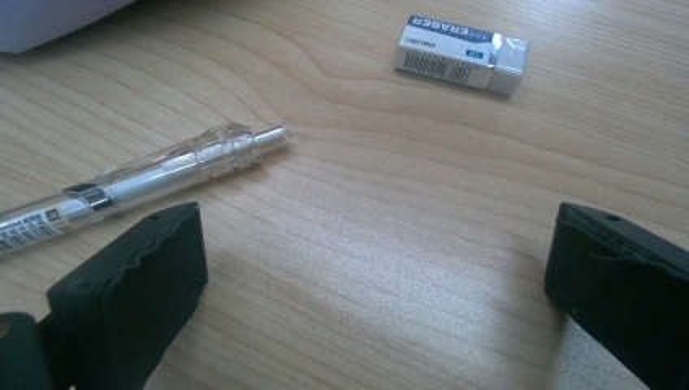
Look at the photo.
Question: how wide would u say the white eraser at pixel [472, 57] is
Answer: Best guess: 0.8 in.

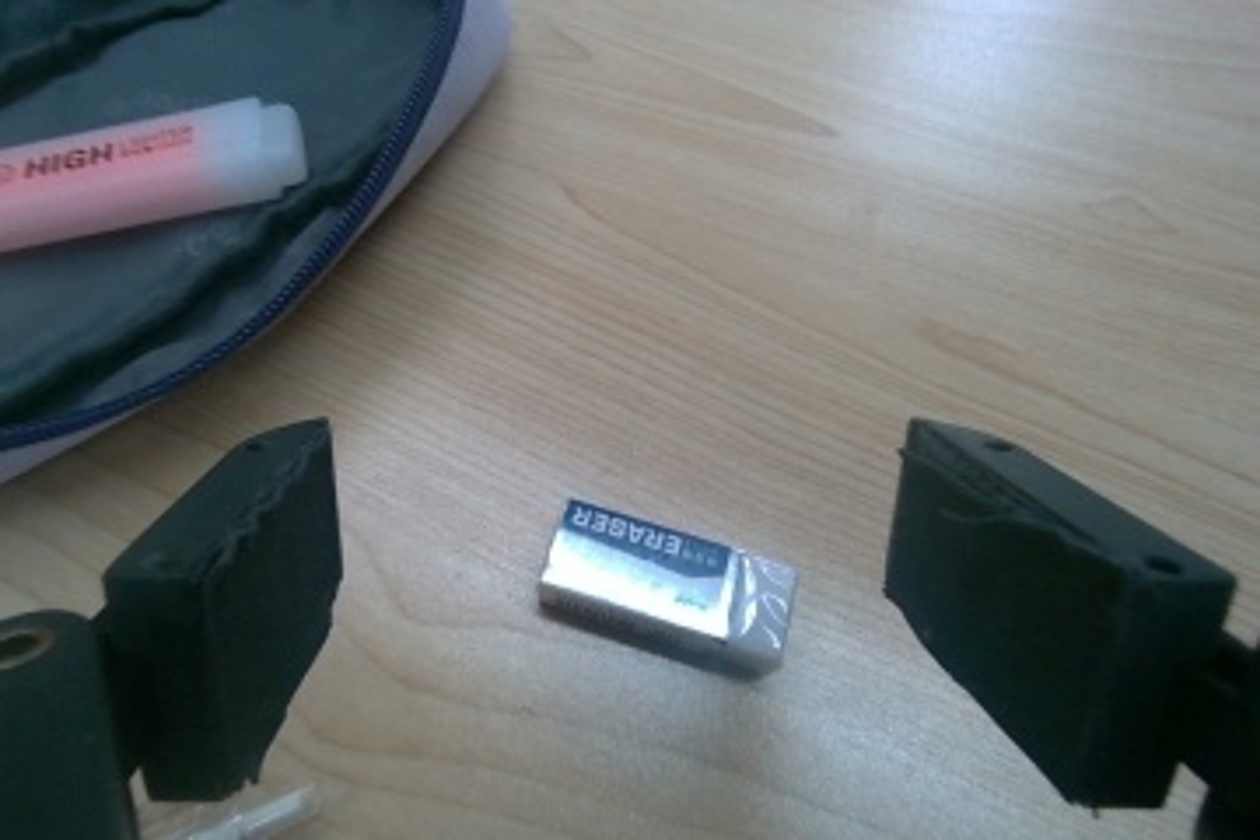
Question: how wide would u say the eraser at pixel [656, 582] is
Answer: Best guess: 0.8 in.

